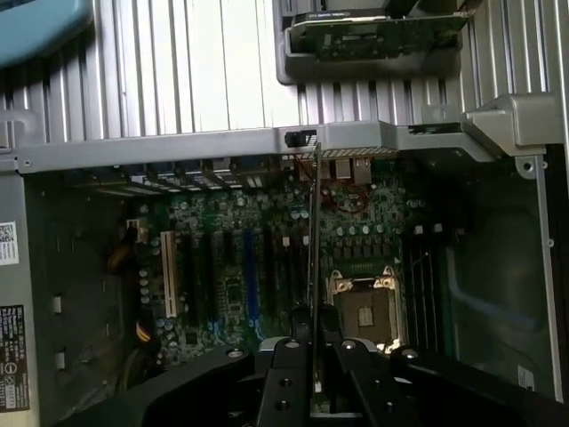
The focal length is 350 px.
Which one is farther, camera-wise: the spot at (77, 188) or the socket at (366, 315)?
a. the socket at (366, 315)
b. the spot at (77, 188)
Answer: a
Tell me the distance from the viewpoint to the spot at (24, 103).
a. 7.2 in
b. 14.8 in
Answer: b
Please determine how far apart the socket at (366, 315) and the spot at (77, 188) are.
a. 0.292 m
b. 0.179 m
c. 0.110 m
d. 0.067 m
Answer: a
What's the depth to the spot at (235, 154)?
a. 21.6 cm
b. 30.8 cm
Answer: a
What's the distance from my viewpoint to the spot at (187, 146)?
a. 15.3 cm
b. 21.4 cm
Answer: b
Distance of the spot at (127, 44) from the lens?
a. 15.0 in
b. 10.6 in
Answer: a
